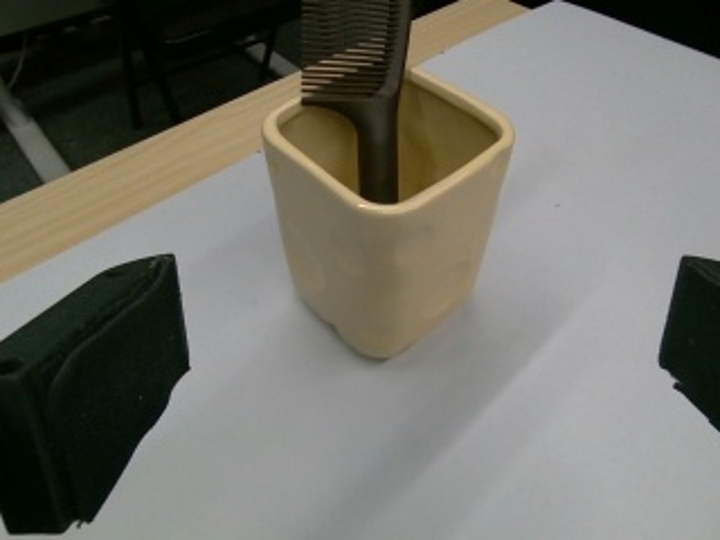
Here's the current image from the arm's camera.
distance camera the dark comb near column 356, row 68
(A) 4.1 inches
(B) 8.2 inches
(B) 8.2 inches
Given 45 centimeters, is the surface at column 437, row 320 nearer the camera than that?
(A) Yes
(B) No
(A) Yes
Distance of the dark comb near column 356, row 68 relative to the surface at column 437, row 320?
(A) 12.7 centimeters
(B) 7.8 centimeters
(A) 12.7 centimeters
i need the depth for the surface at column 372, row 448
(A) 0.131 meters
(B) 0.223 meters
(B) 0.223 meters
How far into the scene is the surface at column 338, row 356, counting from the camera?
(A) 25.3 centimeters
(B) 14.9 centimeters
(A) 25.3 centimeters
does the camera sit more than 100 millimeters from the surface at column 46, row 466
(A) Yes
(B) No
(B) No
